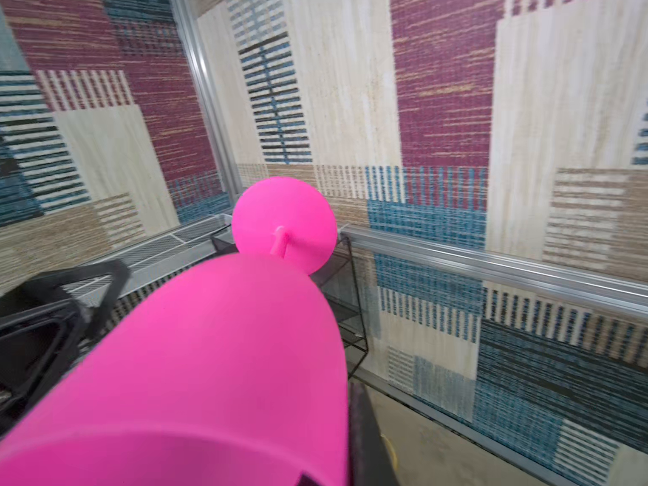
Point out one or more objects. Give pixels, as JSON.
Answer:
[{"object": "bowl", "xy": [190, 386]}]

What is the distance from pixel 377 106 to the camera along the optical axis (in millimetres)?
445

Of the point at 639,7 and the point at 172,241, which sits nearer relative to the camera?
the point at 639,7

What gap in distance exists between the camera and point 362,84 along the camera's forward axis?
0.45 metres

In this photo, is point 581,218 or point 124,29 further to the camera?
point 124,29

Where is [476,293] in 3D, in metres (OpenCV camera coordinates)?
(0.266, 0.081, 0.476)

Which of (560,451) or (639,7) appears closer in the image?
(639,7)

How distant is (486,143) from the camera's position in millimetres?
367

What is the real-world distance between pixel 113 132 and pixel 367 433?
0.74 m

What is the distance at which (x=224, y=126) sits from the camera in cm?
74.2

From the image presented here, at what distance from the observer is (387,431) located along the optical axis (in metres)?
0.60

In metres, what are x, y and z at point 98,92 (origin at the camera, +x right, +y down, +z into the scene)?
(-0.430, -0.271, 0.587)

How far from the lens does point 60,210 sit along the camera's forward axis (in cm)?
57.8

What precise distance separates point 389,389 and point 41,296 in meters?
0.66

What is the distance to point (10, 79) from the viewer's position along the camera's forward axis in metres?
0.51

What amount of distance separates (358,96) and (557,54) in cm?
26.3

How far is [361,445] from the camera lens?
0.226 feet

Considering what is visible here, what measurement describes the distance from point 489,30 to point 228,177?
0.66 m
